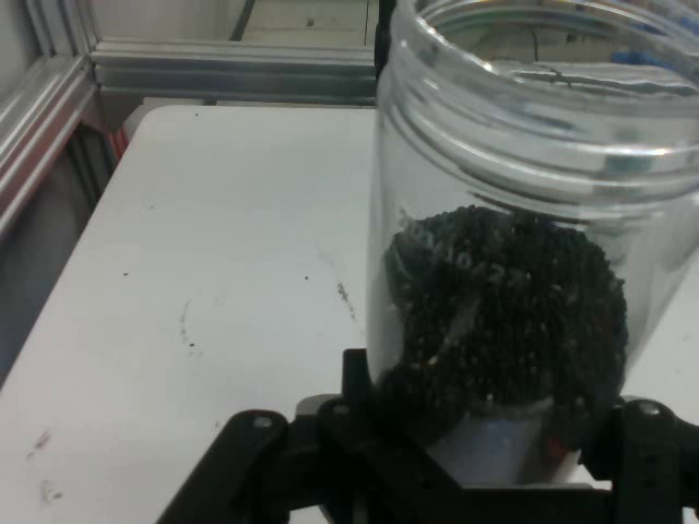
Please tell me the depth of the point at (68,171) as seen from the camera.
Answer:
The camera is 38.9 inches from the point at (68,171).
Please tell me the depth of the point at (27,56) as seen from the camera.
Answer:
The camera is 33.5 inches from the point at (27,56).
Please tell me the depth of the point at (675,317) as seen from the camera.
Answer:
The camera is 18.6 inches from the point at (675,317).
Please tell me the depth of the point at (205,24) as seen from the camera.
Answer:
The camera is 68.4 inches from the point at (205,24).
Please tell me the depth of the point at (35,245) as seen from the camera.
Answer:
The camera is 35.2 inches from the point at (35,245).
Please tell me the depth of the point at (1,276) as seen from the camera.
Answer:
The camera is 31.9 inches from the point at (1,276).
